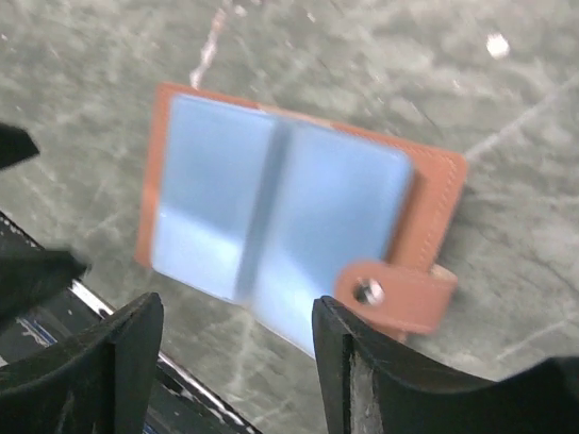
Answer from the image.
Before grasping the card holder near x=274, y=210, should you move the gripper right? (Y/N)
Y

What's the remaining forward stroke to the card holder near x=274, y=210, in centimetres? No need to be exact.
The card holder near x=274, y=210: 6cm.

